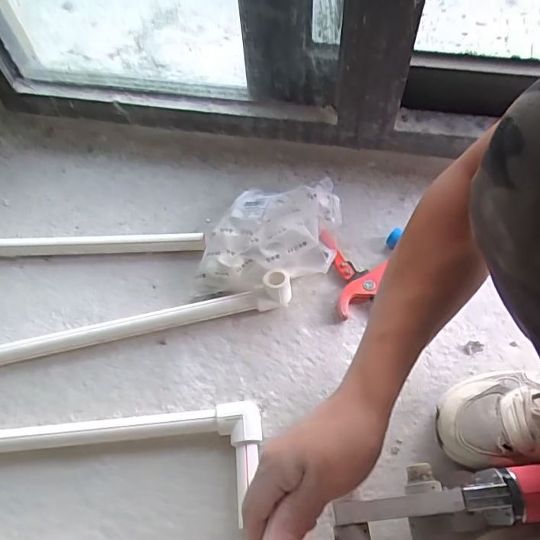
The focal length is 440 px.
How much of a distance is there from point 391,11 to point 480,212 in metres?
0.418

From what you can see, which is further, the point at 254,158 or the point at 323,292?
the point at 254,158

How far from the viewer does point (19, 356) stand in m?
0.593

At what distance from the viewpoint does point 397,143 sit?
2.288 feet

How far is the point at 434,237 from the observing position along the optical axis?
365 millimetres

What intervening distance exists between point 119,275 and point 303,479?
0.466 m

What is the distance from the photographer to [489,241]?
0.226 meters

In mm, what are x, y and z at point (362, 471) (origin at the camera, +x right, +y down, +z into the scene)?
(65, 142, 305)

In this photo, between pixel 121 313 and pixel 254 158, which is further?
pixel 254 158

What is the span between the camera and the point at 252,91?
2.364 feet

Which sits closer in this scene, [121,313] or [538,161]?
[538,161]

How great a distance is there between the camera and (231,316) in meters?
0.612

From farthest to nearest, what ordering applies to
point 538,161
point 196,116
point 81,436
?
point 196,116, point 81,436, point 538,161

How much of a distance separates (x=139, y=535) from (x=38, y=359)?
0.264m

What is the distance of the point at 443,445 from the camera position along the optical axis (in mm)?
502

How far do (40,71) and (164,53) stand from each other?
0.429m

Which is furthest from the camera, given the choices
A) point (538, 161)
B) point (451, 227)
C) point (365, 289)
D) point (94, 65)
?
point (94, 65)

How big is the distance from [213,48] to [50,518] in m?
1.013

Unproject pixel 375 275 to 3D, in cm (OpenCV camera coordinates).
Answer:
(14.8, 0.8, 61.6)

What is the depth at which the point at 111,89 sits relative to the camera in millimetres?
766

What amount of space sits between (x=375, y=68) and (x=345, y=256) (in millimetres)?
260

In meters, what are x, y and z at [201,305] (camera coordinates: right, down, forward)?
(-0.093, 0.049, 0.607)

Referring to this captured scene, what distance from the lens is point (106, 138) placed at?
0.812 m
